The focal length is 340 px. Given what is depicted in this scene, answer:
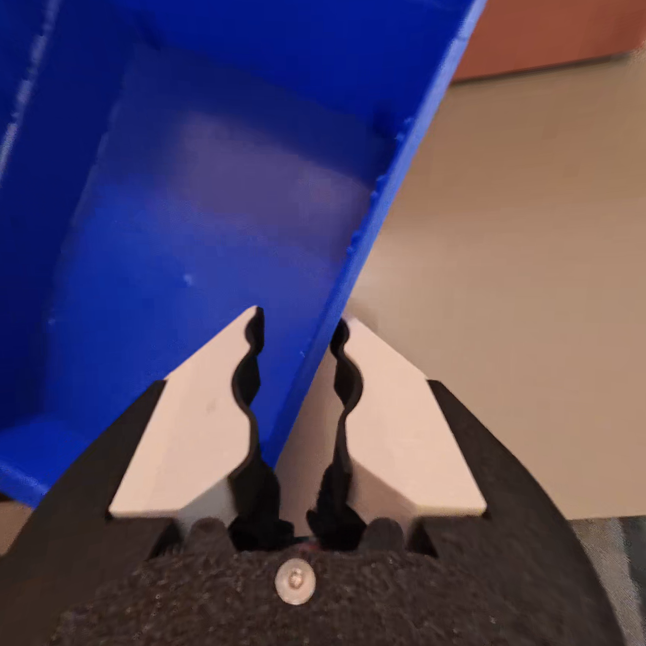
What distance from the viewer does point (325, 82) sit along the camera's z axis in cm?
20.1

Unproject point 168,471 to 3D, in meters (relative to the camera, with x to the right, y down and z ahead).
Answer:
(-0.032, 0.031, 0.065)

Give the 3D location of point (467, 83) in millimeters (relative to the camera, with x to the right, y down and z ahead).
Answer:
(147, -246, 384)

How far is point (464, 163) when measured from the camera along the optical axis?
0.360m

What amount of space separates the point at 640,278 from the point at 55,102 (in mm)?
467

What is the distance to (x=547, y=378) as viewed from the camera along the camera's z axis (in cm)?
30.6

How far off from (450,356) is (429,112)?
22.4 cm

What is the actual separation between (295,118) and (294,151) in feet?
0.062

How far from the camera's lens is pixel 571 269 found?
334mm

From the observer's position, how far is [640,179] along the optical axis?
36.0 cm

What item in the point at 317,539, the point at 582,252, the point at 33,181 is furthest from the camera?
the point at 582,252

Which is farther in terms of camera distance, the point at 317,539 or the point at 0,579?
the point at 317,539

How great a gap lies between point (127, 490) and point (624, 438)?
376 millimetres

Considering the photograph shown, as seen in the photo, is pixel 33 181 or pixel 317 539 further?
pixel 317 539

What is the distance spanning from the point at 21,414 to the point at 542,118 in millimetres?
523

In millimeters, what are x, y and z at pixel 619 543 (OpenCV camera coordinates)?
(1039, 787, 1222)

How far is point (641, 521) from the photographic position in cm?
124.5

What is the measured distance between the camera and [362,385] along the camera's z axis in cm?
9.1

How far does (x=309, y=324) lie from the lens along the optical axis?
0.693ft

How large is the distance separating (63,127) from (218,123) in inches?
3.47

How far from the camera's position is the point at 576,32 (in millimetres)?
346

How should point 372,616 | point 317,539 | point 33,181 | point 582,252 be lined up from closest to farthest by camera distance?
point 372,616, point 33,181, point 317,539, point 582,252
